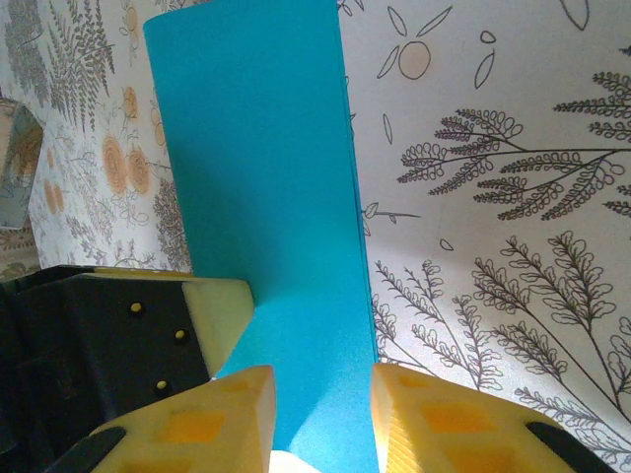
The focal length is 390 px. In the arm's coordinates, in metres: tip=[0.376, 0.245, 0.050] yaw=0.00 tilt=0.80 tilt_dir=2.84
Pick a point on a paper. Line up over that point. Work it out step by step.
Paper: pixel (267, 168)
Where the gripper would land: (405, 331)
Error right in the picture ≈ -0.057 m
Error up in the picture ≈ 0.049 m
Picture right, in the arm's axes = (cos(yaw), sin(yaw)) = (cos(0.00), sin(0.00)) = (1.000, 0.000)
Picture up, in the arm's axes = (-sin(yaw), cos(yaw)) = (0.000, 1.000)
Move = error right · picture right + error up · picture up = -0.057 · (1.000, 0.000) + 0.049 · (0.000, 1.000) = (-0.057, 0.049) m
New position = tip + move = (0.376, 0.245) + (-0.057, 0.049) = (0.319, 0.294) m
Distance to move = √((-0.057)² + 0.049²) = 0.075 m
Already lined up (within 0.02 m)? 0.075 ≥ 0.02, so no
